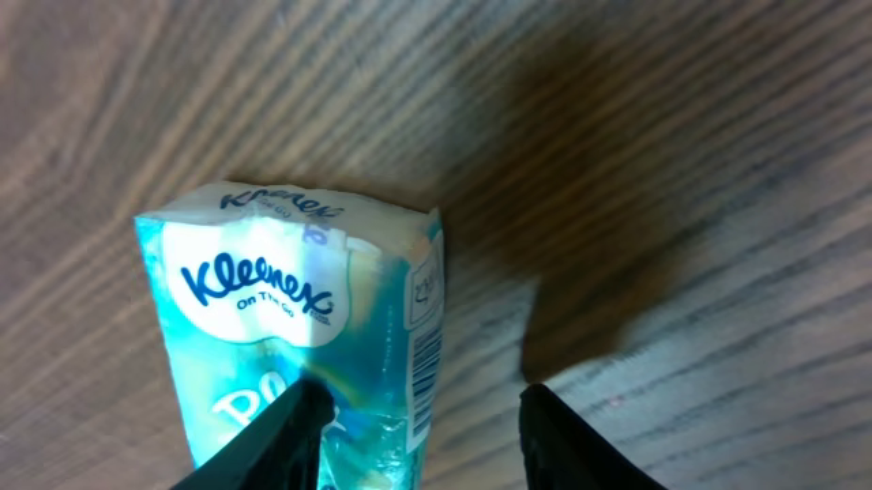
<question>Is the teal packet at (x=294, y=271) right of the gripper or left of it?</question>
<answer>The answer is left.</answer>
